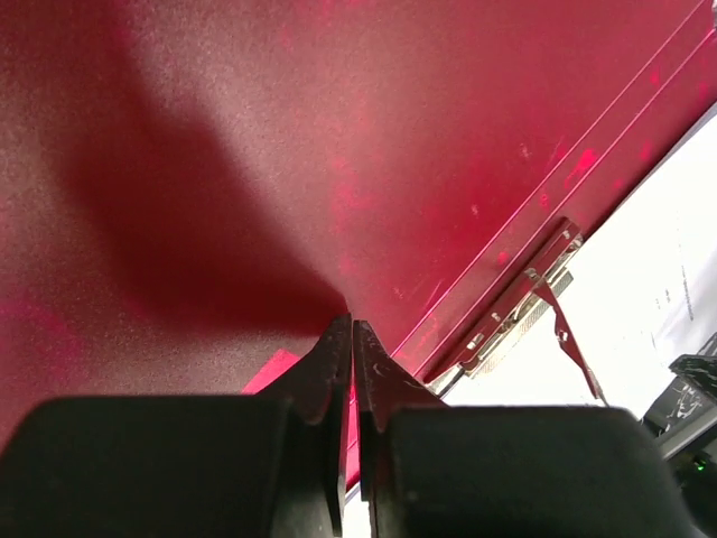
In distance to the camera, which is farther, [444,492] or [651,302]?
[651,302]

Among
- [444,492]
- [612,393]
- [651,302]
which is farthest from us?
[612,393]

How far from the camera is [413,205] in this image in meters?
0.15

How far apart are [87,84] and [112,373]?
0.08 m

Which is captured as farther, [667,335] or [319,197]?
[667,335]

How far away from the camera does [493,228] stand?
0.582ft

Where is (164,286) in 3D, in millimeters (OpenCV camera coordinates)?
(-56, 4, 125)

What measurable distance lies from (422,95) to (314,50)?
39mm

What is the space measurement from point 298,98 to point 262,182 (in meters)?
0.03

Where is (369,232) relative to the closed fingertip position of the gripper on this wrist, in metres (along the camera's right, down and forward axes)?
(0.005, -0.033, 0.001)

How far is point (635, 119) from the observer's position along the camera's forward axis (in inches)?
7.53

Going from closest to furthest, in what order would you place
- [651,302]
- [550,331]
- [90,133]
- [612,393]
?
[90,133] < [550,331] < [651,302] < [612,393]

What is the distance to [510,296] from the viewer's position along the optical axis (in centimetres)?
19.7

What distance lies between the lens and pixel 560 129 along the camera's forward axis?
17.2 cm

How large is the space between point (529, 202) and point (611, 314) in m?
0.11

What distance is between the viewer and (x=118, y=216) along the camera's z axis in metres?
0.11

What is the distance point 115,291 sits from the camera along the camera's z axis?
119 mm

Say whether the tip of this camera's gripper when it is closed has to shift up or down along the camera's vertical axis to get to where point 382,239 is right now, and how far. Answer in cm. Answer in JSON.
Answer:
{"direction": "up", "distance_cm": 3.1}

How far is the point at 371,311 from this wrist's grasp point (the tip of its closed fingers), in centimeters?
1.8

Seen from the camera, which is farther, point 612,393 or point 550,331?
point 612,393

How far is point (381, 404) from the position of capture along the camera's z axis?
78 millimetres

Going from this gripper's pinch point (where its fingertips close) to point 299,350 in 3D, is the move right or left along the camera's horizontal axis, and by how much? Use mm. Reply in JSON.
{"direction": "left", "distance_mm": 20}

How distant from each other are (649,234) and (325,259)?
189 mm

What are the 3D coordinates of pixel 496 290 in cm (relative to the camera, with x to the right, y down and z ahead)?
(6.1, 0.8, 19.5)

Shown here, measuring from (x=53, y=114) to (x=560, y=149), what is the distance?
171mm

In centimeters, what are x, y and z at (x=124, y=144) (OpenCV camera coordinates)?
(-5.8, -3.2, 10.6)

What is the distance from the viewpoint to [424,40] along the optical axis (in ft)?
0.43
